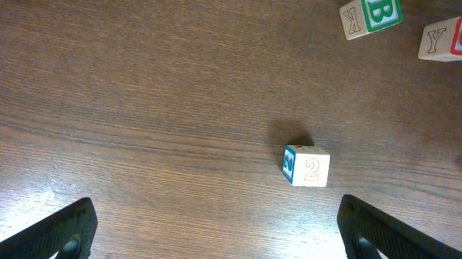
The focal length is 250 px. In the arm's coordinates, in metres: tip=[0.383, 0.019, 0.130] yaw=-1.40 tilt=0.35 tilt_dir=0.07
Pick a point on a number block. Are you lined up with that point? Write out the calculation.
Number block: at (307, 159)
Where the gripper would land: (212, 142)
Offset right in the picture ≈ 0.080 m
Offset up in the picture ≈ -0.009 m
Picture right, in the arm's axes = (cos(yaw), sin(yaw)) = (cos(-1.40), sin(-1.40)) = (0.170, -0.985)
Picture up, in the arm's axes = (-sin(yaw), cos(yaw)) = (0.985, 0.170)
Move = offset right × picture right + offset up × picture up = 0.080 × (0.170, -0.985) + (-0.009) × (0.985, 0.170) = (0.005, -0.080) m
New position = tip + move = (0.383, 0.019) + (0.005, -0.080) = (0.388, -0.061) m
Length of the move = √(0.005² + (-0.080)²) = 0.080 m
Lined up (within 0.02 m)? 0.080 ≥ 0.02, so no
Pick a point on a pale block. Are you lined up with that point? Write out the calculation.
Pale block: at (441, 45)
Where the gripper would land: (212, 142)
Offset right in the picture ≈ 0.194 m
Offset up in the picture ≈ 0.088 m
Picture right, in the arm's axes = (cos(yaw), sin(yaw)) = (cos(-1.40), sin(-1.40)) = (0.170, -0.985)
Picture up, in the arm's axes = (-sin(yaw), cos(yaw)) = (0.985, 0.170)
Move = offset right × picture right + offset up × picture up = 0.194 × (0.170, -0.985) + 0.088 × (0.985, 0.170) = (0.120, -0.176) m
New position = tip + move = (0.383, 0.019) + (0.120, -0.176) = (0.503, -0.157) m
Length of the move = √(0.120² + (-0.176)²) = 0.213 m
Lined up (within 0.02 m)? 0.213 ≥ 0.02, so no
